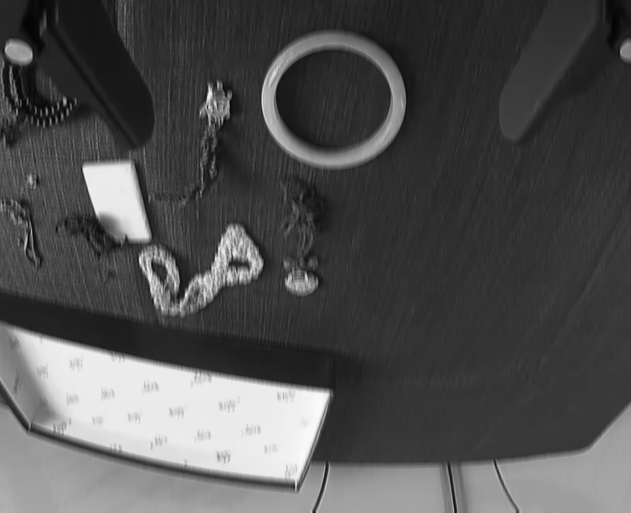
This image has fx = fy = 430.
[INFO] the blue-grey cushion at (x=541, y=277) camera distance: 26.6 cm
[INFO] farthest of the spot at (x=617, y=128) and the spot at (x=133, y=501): The spot at (x=133, y=501)
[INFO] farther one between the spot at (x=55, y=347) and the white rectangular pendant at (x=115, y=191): The spot at (x=55, y=347)
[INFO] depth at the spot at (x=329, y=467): 47.5 cm
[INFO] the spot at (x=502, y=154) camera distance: 21.4 cm
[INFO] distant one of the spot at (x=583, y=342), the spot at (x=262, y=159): The spot at (x=583, y=342)
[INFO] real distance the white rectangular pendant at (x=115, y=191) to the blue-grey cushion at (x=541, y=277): 28.0 cm
